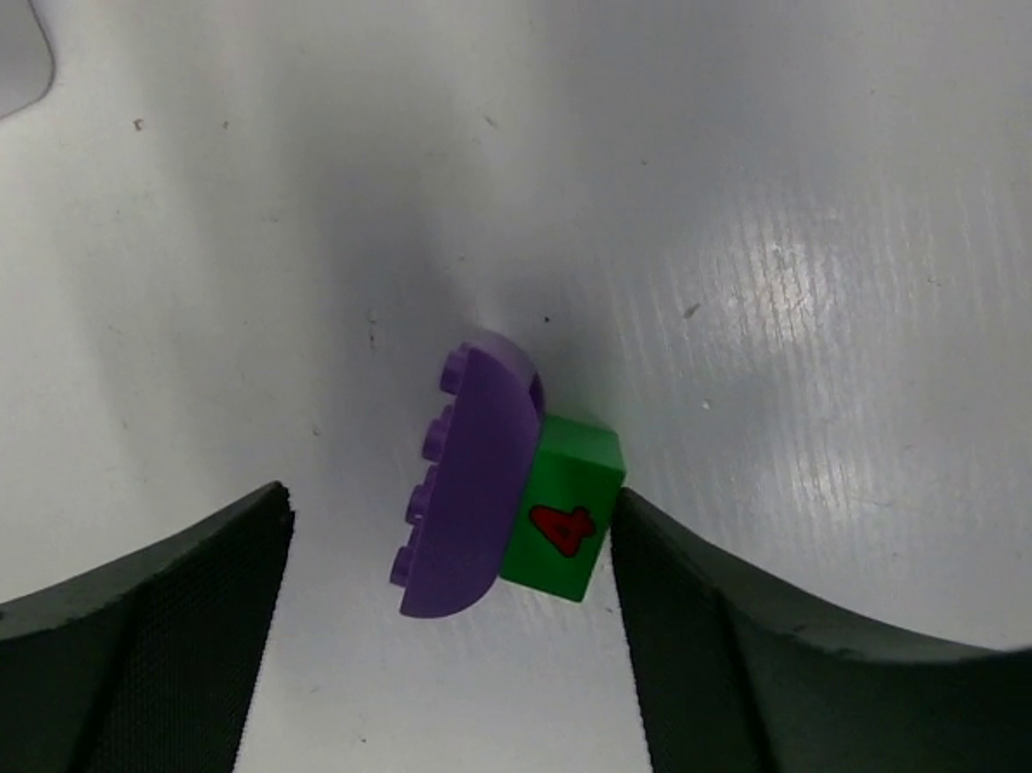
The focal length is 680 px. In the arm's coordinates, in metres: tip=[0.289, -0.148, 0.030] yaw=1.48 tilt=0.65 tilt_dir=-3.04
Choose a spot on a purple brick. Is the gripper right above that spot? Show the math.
Purple brick: pixel (469, 477)
Going straight down, the gripper lands at: (447, 500)
Gap right in the picture ≈ 0.005 m
Gap up in the picture ≈ 0.008 m
Picture right, in the arm's axes = (cos(yaw), sin(yaw)) = (cos(1.48), sin(1.48)) = (0.091, 0.996)
Picture up, in the arm's axes = (-sin(yaw), cos(yaw)) = (-0.996, 0.091)
Move = gap right · picture right + gap up · picture up = 0.005 · (0.091, 0.996) + 0.008 · (-0.996, 0.091) = (-0.008, 0.006) m
New position = tip + move = (0.289, -0.148) + (-0.008, 0.006) = (0.281, -0.142) m
Distance to move = √((-0.008)² + 0.006²) = 0.010 m
Lined up (within 0.02 m)? 0.010 < 0.02, so yes
